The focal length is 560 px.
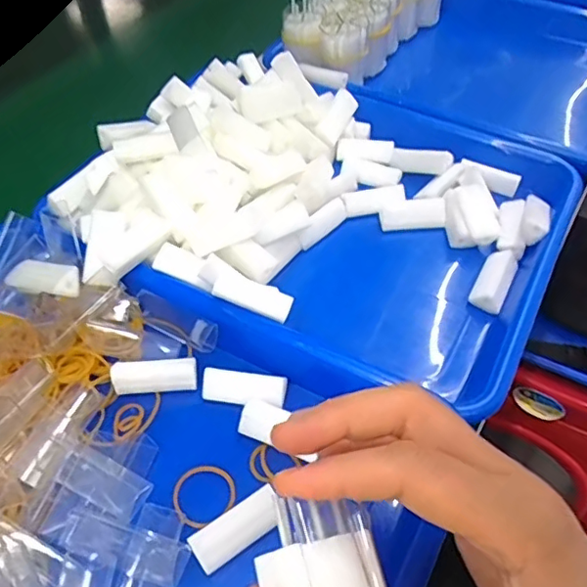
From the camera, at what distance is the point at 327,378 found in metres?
0.31

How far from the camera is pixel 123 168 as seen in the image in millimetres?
399

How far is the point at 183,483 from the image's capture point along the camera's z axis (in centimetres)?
28.6

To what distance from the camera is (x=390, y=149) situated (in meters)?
0.45

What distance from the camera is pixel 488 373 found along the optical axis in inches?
12.25

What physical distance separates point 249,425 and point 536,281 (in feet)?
0.66

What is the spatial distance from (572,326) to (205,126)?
51.9cm

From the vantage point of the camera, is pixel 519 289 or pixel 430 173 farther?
pixel 430 173

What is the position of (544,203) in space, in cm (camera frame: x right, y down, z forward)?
(17.8, -6.4, 39.9)

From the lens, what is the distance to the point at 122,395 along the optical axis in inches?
12.57

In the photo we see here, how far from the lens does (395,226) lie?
1.335ft

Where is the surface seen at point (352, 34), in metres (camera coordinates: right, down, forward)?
(0.051, -0.223, 0.486)

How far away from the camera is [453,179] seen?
42.8cm

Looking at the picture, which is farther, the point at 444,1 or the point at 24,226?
the point at 444,1

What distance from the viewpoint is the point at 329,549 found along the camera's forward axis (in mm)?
179

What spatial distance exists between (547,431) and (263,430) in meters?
0.51

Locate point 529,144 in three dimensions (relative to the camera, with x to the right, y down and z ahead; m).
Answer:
(0.182, -0.115, 0.432)

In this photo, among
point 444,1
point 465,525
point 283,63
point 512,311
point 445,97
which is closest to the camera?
point 465,525

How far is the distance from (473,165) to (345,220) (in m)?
0.11

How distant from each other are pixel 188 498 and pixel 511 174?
324mm

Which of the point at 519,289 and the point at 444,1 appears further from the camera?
the point at 444,1

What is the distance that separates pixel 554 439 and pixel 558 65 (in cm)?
43.1

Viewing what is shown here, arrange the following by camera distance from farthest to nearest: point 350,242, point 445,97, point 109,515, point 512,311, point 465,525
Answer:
point 445,97 → point 350,242 → point 512,311 → point 109,515 → point 465,525
